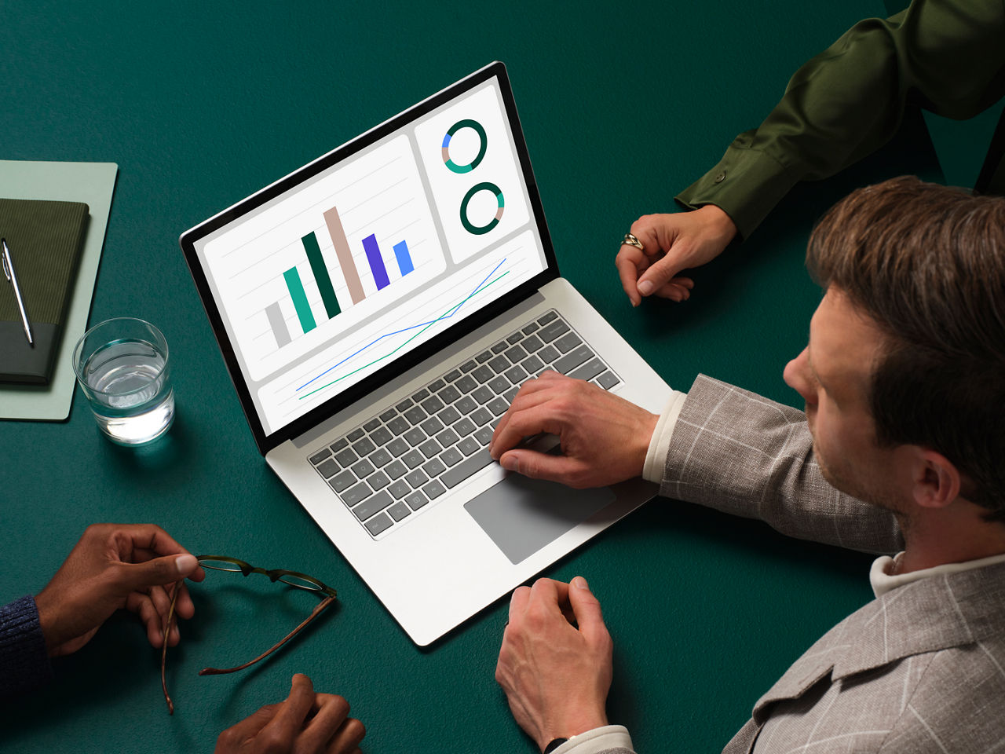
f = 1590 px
Actual length of the laptop keyboard, please.
Roughly 0.25 m.

Determine the physical width of the laptop.
Roughly 0.31 m.

Measure longest side of the drinking glass.
Roughly 0.11 m.

